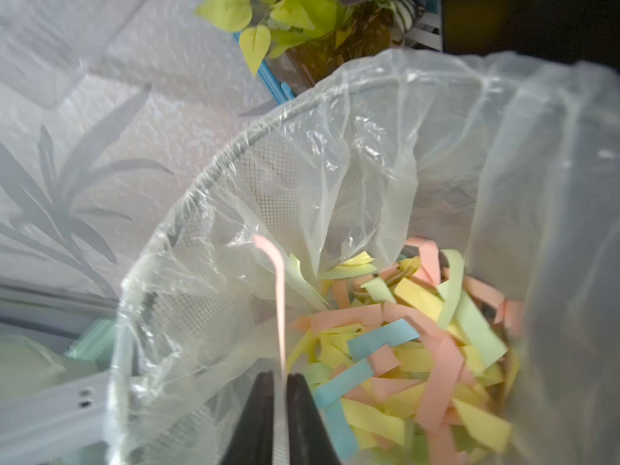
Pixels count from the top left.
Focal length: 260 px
pixel (89,450) depth estimate (inches): 8.4
pixel (30,140) distance from pixel (89,450) (inches): 15.0
pixel (84,87) vs pixel (377,88) farther: pixel (84,87)
